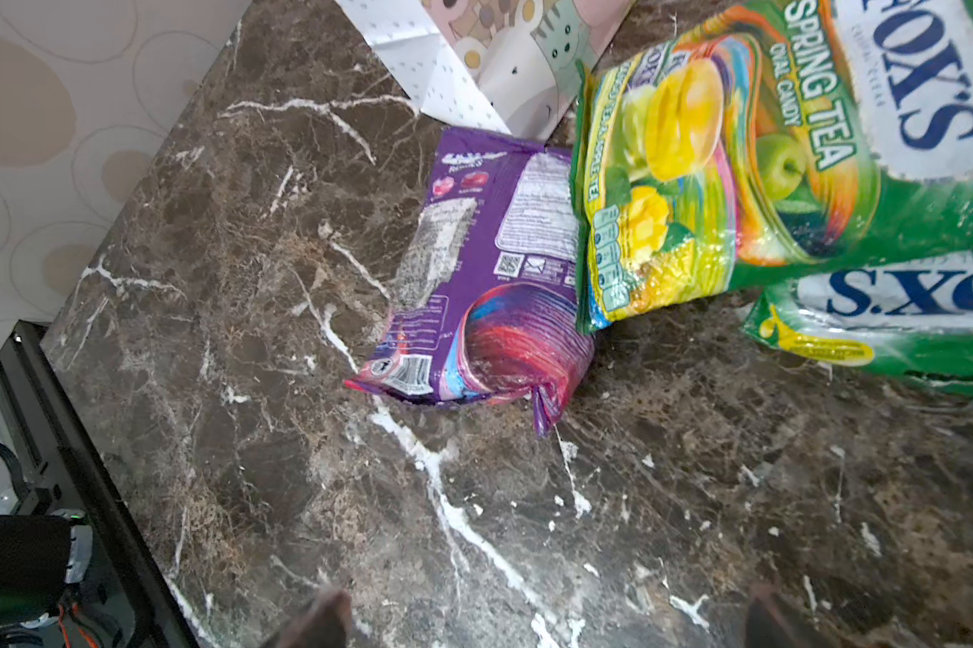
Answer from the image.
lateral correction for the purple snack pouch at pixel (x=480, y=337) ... left
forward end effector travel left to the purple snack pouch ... 12.6cm
